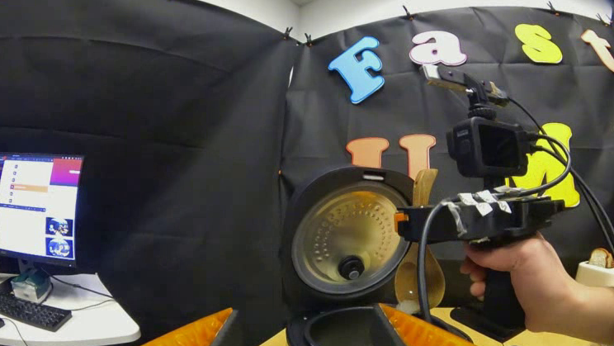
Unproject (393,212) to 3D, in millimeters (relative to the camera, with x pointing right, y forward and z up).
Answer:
(128, 368, -65)

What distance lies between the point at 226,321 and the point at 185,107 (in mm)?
888

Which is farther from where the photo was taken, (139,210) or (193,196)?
(193,196)

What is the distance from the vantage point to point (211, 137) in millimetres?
901

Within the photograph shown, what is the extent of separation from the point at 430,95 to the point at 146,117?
3.152 ft

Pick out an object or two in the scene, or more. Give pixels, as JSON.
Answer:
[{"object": "keyboard", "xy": [15, 305]}, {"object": "small white desk", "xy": [101, 326]}, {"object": "monitor", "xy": [21, 206]}, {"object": "white toaster", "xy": [597, 270]}, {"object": "wooden spoon", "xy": [436, 283]}]

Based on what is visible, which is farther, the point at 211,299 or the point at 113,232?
the point at 211,299

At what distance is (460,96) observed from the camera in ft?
2.425

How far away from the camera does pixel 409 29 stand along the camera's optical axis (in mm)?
908

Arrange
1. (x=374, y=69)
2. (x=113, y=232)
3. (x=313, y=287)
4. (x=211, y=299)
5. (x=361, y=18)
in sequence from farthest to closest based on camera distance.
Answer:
1. (x=361, y=18)
2. (x=374, y=69)
3. (x=211, y=299)
4. (x=113, y=232)
5. (x=313, y=287)

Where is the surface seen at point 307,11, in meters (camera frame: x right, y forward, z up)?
(-0.001, 1.806, 1.541)

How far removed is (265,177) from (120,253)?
64.0 centimetres

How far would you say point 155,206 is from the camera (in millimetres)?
766

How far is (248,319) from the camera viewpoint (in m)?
0.834

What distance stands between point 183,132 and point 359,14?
1.469 meters

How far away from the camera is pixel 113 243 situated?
2.131 feet

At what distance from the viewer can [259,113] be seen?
1047mm

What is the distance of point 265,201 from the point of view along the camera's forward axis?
1.007m
